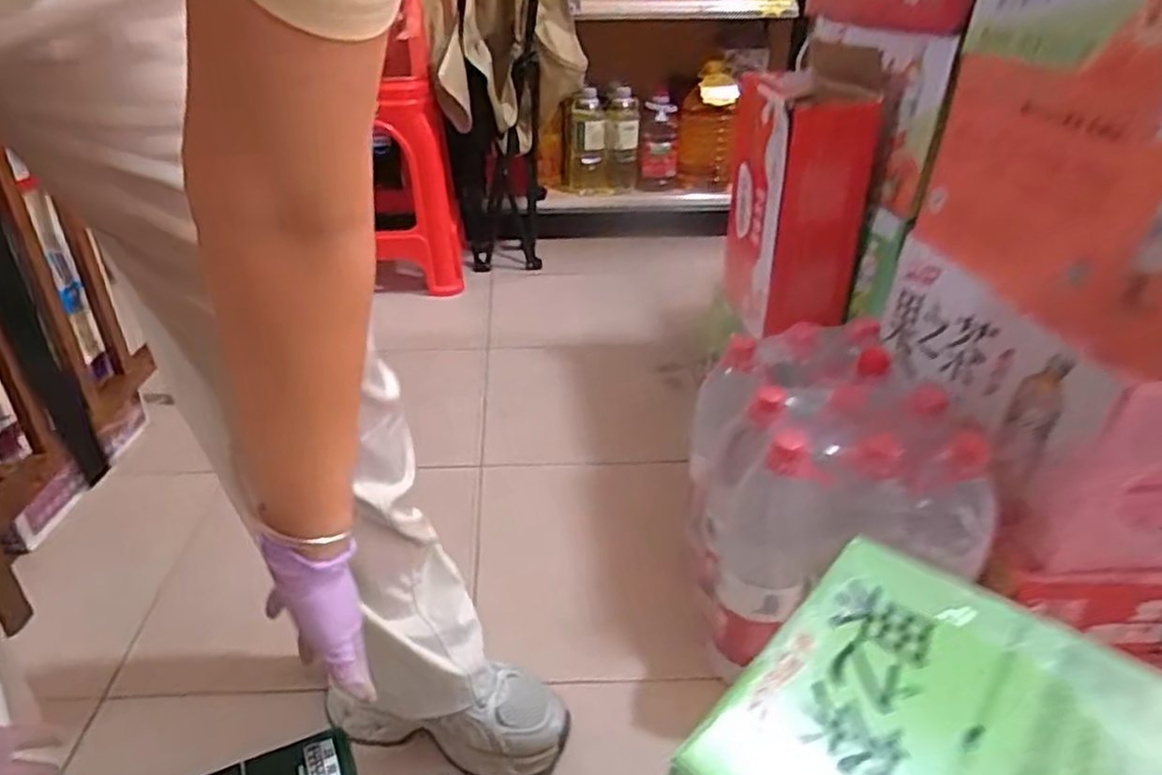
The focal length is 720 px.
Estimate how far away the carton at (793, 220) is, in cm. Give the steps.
Opposite edges: (808, 73), (776, 333)
True span ~ 40.3 cm
Apparent span = sqrt((808 - 776)**2 + (333 - 73)**2) = 262 px
Depth = focal length * true span / apparent span = 720 * 40.3 / 262 = 110.7 cm
